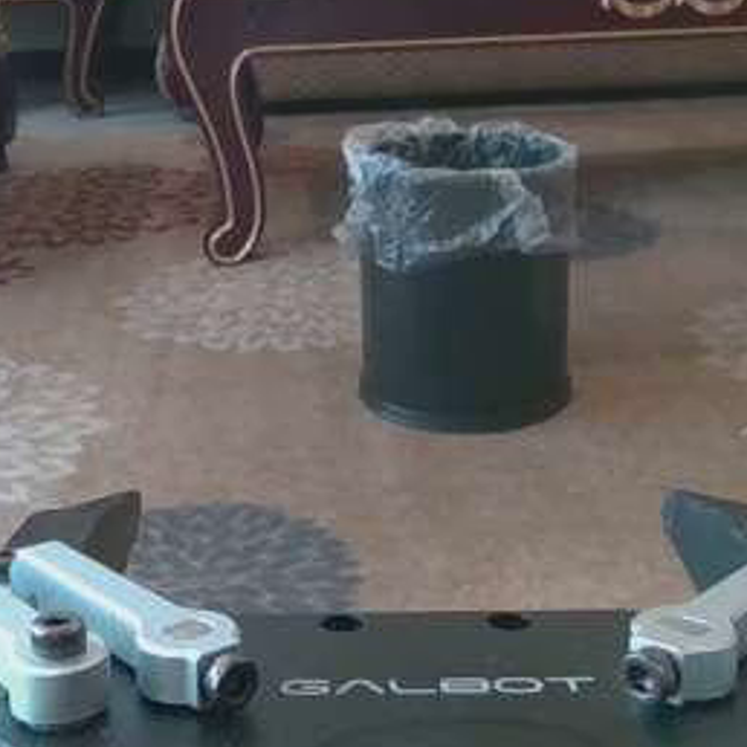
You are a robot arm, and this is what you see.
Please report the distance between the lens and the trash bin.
107.1 cm
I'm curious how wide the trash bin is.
19.9 cm
